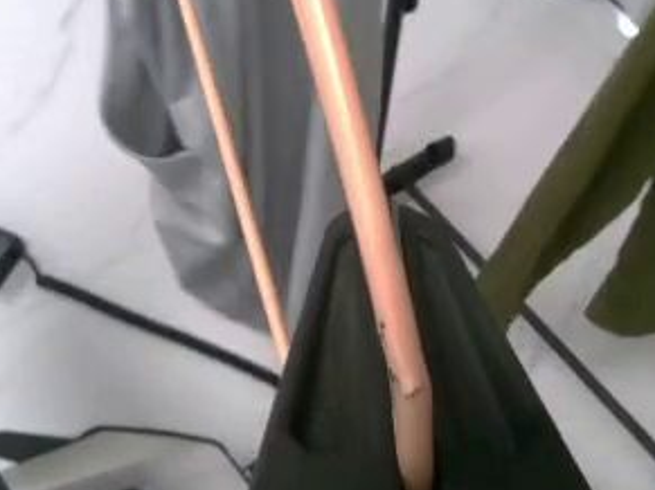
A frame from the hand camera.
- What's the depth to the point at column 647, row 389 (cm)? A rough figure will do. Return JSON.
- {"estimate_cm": 121}
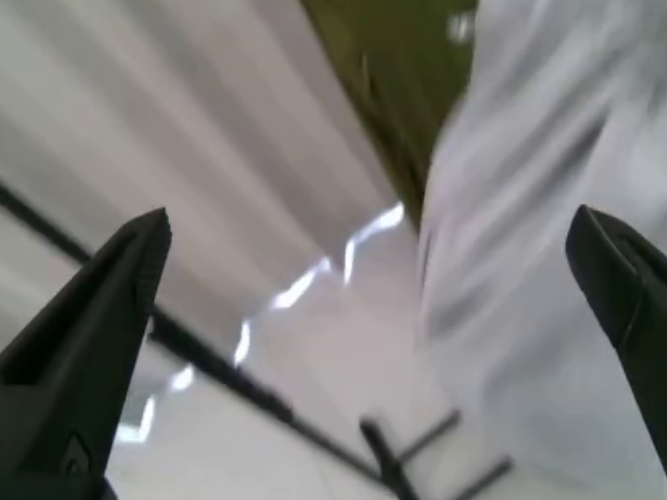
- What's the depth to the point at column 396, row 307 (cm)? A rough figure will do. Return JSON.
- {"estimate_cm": 144}
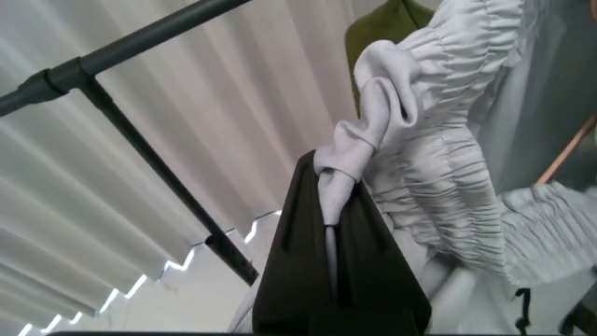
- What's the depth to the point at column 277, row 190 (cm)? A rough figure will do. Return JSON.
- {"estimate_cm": 158}
